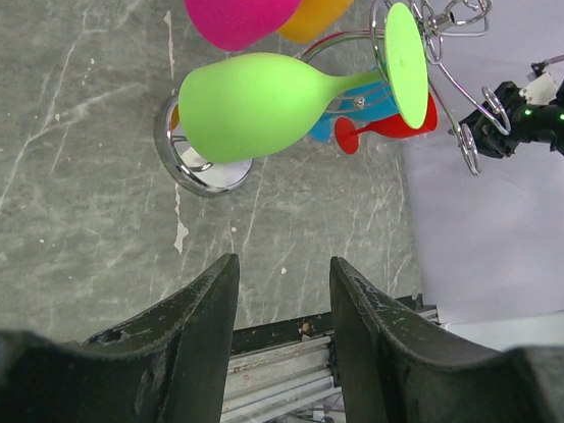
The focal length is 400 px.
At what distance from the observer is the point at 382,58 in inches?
8.71

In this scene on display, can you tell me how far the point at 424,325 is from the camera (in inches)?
3.42

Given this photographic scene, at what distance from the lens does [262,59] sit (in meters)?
0.282

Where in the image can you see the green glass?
[259, 104]

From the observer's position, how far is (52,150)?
40.5 centimetres

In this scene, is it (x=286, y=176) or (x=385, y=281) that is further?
(x=385, y=281)

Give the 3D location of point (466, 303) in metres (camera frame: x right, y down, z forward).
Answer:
(0.400, 0.199, 0.850)

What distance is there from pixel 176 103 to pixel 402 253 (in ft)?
1.878

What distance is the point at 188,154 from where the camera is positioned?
0.495m

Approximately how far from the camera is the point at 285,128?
289mm

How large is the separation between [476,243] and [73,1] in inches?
32.25

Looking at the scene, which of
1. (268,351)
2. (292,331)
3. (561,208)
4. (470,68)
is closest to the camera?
(268,351)

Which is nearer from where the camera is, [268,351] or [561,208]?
[268,351]

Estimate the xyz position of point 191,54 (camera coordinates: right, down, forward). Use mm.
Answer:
(-125, -216, 549)

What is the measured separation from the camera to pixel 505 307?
31.25 inches

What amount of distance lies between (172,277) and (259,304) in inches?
5.45

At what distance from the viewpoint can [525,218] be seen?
2.551ft

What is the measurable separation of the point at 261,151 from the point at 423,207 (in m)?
0.714
